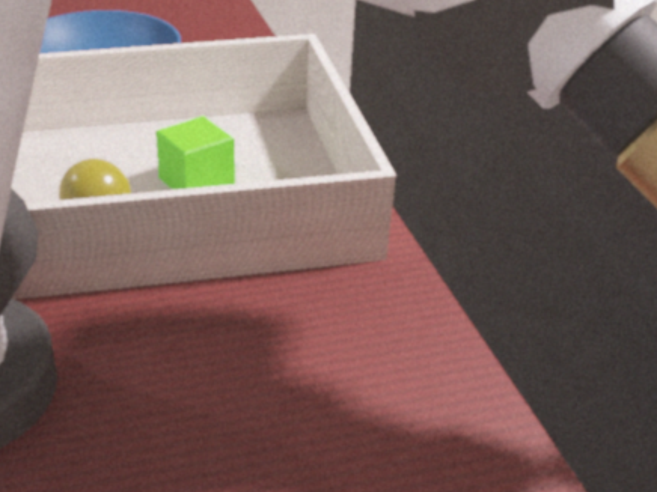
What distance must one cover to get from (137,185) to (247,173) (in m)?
0.096

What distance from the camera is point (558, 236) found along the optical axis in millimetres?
873

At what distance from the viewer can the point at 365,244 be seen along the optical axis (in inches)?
28.10

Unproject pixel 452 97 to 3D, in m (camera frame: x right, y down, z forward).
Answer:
(0.134, -0.162, 1.048)

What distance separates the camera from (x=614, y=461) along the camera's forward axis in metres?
0.833

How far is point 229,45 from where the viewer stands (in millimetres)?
867

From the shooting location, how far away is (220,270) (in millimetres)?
695

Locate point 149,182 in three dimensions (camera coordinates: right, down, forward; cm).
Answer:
(-15.3, -5.4, 80.0)

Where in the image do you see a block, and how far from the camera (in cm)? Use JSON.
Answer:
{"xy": [195, 155], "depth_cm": 75.5}

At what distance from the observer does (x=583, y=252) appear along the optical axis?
0.836 metres

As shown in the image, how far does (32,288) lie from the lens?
66.4 centimetres

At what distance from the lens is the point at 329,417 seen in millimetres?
585
